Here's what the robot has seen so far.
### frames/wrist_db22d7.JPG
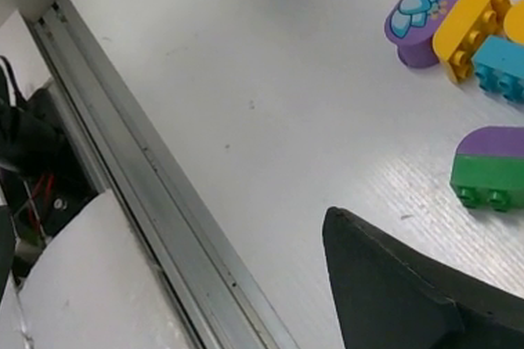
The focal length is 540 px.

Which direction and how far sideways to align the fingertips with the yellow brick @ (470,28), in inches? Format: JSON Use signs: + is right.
{"right_in": 7.2}
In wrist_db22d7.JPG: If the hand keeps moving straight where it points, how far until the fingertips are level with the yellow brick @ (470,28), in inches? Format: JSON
{"answer_in": 7.7}
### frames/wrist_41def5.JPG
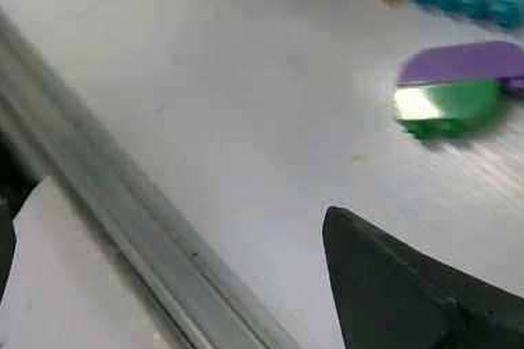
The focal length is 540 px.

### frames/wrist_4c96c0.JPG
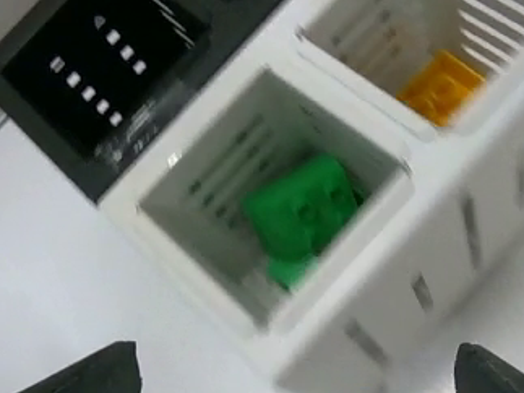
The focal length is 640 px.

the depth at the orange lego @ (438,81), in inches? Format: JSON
{"answer_in": 12.5}
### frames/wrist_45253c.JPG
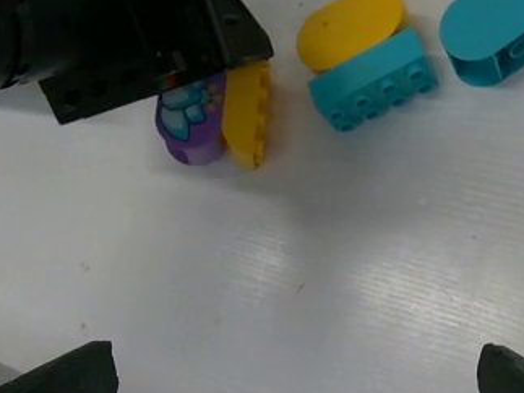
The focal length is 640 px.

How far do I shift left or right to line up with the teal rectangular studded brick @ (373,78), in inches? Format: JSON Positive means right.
{"right_in": 1.3}
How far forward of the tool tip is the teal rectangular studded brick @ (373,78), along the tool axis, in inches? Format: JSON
{"answer_in": 8.4}
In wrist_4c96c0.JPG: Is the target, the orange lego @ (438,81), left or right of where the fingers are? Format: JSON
{"answer": "right"}
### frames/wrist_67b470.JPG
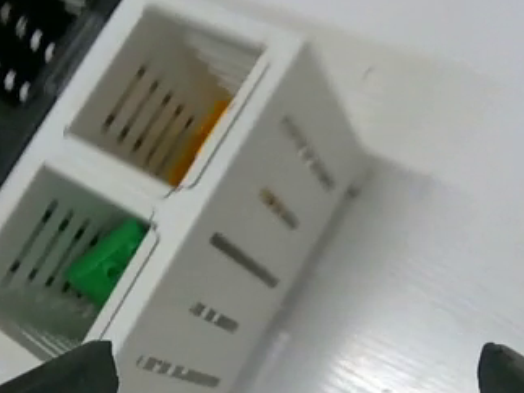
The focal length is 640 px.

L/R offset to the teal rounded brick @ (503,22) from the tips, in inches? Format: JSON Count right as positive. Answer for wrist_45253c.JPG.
{"right_in": 3.7}
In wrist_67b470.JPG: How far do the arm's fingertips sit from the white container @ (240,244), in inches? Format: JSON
{"answer_in": 6.2}
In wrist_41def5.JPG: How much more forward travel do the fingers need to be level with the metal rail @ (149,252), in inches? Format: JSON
{"answer_in": 4.8}
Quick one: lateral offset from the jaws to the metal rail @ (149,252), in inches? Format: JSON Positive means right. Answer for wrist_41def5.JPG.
{"right_in": -0.9}
